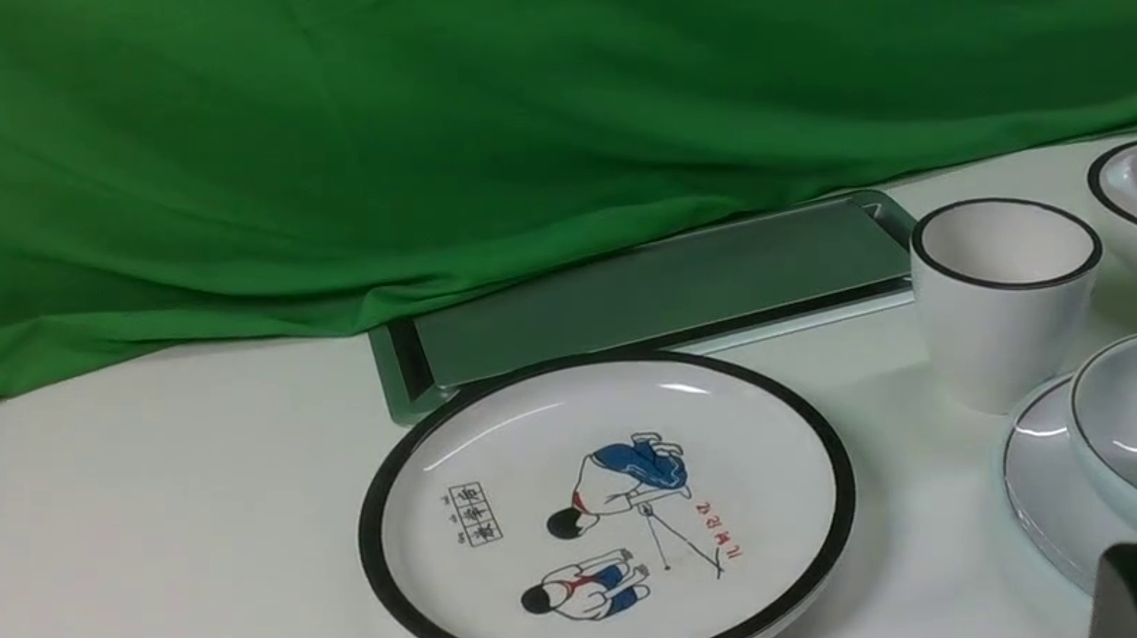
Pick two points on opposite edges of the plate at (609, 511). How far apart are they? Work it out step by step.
Physical size ≈ 18.6 cm
Edge pixels: (359, 534), (853, 513)
Apparent size = √((853 - 359)² + (534 - 513)²) = 494 px
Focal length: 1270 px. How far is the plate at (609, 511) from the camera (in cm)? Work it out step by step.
Depth = focal length × physical size / apparent size = 1270 × 18.6 / 494 = 47.8 cm
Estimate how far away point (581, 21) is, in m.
0.64
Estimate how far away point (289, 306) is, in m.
0.64
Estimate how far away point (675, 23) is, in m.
0.66
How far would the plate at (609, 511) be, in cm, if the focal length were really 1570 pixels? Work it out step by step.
Depth = focal length × physical size / apparent size = 1570 × 18.6 / 494 = 59.1 cm
